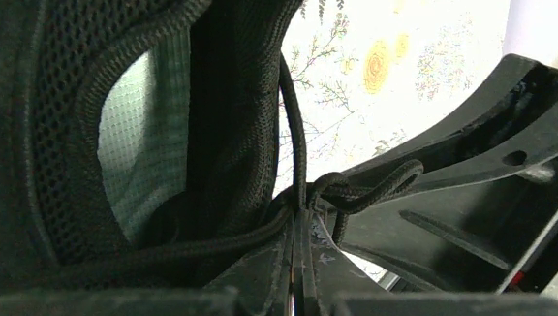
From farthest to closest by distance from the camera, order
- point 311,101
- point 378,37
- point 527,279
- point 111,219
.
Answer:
point 378,37
point 311,101
point 527,279
point 111,219

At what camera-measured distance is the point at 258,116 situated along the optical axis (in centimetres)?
11.3

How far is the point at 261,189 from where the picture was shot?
0.401 ft

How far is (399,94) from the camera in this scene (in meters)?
0.372

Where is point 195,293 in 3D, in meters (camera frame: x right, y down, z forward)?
(-0.007, 0.011, 0.035)

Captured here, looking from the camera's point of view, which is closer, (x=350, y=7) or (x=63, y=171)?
(x=63, y=171)

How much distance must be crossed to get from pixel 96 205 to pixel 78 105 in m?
0.022

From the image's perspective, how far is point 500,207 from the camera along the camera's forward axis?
157 mm

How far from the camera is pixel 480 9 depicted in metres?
0.484

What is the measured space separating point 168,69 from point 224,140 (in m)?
0.029

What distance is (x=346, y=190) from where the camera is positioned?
15.2 cm

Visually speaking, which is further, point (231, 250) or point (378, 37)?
point (378, 37)

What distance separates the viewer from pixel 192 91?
135 mm

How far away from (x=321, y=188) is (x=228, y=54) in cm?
6.0

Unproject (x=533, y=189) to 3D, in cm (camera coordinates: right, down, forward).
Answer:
(9.7, 1.2, 15.2)

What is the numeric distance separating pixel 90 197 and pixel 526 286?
163mm

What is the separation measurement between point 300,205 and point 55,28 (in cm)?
8.9

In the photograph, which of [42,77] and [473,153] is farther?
[473,153]

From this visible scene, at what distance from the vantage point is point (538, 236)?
0.148 metres

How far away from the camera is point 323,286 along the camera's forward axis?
0.079 m

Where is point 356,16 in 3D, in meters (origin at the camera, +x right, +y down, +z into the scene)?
(0.055, -0.099, 0.291)

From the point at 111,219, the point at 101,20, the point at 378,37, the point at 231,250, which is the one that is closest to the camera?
the point at 101,20

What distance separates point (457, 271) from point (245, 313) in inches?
5.92
